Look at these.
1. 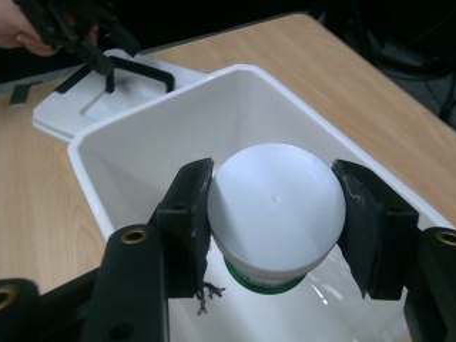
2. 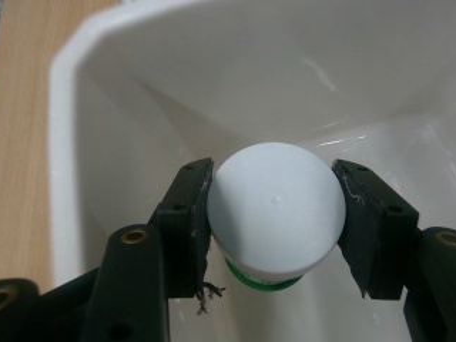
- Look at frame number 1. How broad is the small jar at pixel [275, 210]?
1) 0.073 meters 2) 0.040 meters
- 2)
